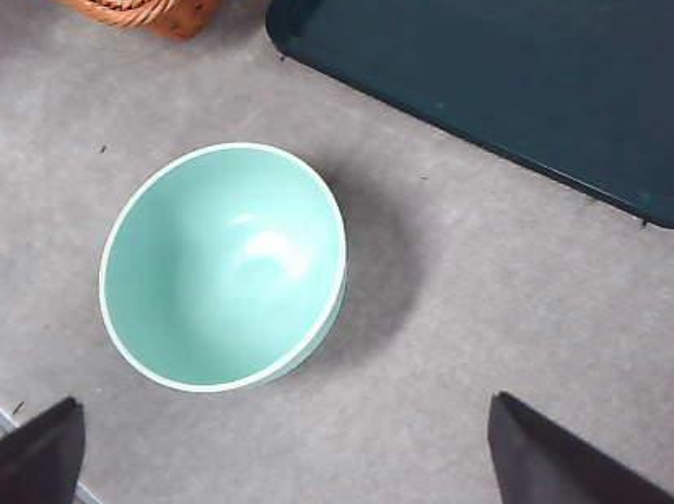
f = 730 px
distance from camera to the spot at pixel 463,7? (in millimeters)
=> 407mm from the camera.
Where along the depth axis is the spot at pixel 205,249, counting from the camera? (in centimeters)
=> It's about 38.2cm away.
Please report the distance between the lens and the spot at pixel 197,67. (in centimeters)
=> Depth: 44.4cm.
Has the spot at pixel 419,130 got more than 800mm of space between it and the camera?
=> no
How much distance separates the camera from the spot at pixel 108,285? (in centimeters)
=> It's 34.5cm away.
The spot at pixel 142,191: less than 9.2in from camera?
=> no
